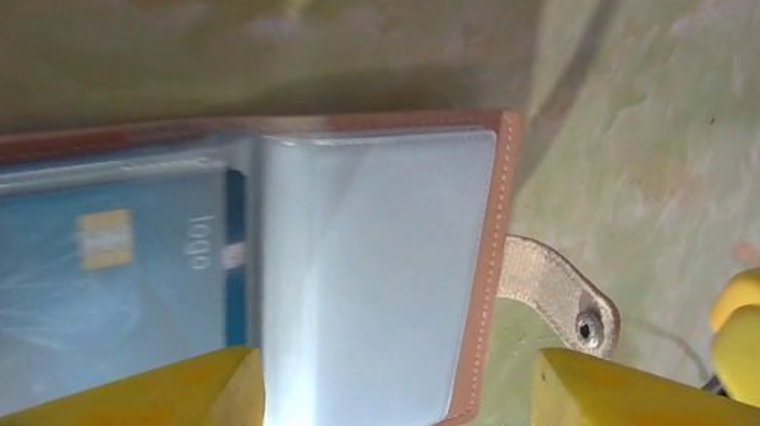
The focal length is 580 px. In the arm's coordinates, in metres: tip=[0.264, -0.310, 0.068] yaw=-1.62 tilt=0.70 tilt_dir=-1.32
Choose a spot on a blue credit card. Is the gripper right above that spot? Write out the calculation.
Blue credit card: pixel (82, 264)
Spot straight below the gripper: (276, 247)
Error right in the picture ≈ -0.038 m
Error up in the picture ≈ 0.008 m (as if seen from straight overhead; perspective puts the point's pixel below the landing spot)
Picture right, in the arm's axes = (cos(yaw), sin(yaw)) = (cos(-1.62), sin(-1.62)) = (-0.049, -0.999)
Picture up, in the arm's axes = (-sin(yaw), cos(yaw)) = (0.999, -0.049)
Move = error right · picture right + error up · picture up = -0.038 · (-0.049, -0.999) + 0.008 · (0.999, -0.049) = (0.010, 0.038) m
Goal = tip + move = (0.264, -0.310) + (0.010, 0.038) = (0.274, -0.272) m
Length of the move = √(0.010² + 0.038²) = 0.039 m
Lined up (within 0.02 m)? 0.039 ≥ 0.02, so no
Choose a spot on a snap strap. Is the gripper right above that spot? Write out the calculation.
Snap strap: pixel (561, 300)
Spot straight below the gripper: (276, 247)
Error right in the picture ≈ 0.076 m
Error up in the picture ≈ -0.030 m
Picture right, in the arm's axes = (cos(yaw), sin(yaw)) = (cos(-1.62), sin(-1.62)) = (-0.049, -0.999)
Picture up, in the arm's axes = (-sin(yaw), cos(yaw)) = (0.999, -0.049)
Move = error right · picture right + error up · picture up = 0.076 · (-0.049, -0.999) + (-0.030) · (0.999, -0.049) = (-0.034, -0.074) m
Goal = tip + move = (0.264, -0.310) + (-0.034, -0.074) = (0.230, -0.384) m
Length of the move = √((-0.034)² + (-0.074)²) = 0.081 m
Lined up (within 0.02 m)? 0.081 ≥ 0.02, so no
